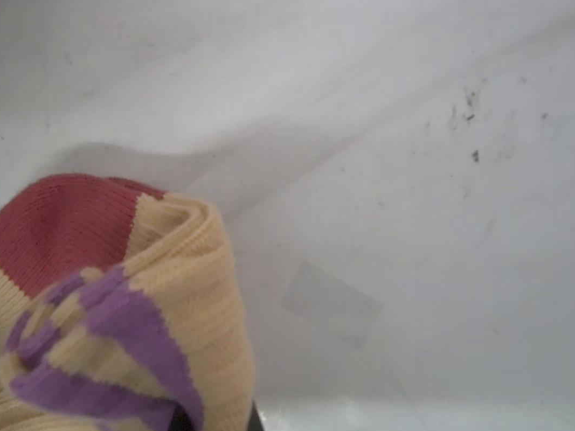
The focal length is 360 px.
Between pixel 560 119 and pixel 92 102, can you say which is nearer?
pixel 92 102

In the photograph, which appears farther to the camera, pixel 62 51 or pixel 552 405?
pixel 552 405

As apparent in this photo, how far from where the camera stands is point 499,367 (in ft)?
0.479

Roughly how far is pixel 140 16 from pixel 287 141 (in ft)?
0.228

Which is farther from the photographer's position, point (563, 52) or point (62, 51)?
point (563, 52)

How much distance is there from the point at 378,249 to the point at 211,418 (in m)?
0.086

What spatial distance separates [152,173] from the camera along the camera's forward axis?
0.414 ft

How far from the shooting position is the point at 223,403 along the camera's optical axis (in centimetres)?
7.3

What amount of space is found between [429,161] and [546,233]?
0.150 ft

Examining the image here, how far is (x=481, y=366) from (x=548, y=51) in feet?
0.345

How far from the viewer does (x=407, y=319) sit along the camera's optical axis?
0.464 ft

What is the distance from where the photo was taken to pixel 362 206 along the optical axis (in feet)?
0.453

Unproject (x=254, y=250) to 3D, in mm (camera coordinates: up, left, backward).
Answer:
(-12, 13, -133)

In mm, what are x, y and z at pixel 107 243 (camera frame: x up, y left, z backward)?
(-9, 58, -108)

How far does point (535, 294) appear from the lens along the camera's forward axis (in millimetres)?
147

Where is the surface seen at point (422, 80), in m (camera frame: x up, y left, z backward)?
(0.045, -0.046, -0.140)

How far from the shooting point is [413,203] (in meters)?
0.141

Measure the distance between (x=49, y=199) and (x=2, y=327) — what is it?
48 mm

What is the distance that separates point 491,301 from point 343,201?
61 millimetres

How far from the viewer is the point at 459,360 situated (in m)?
0.144

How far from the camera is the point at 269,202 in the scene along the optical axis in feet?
0.437
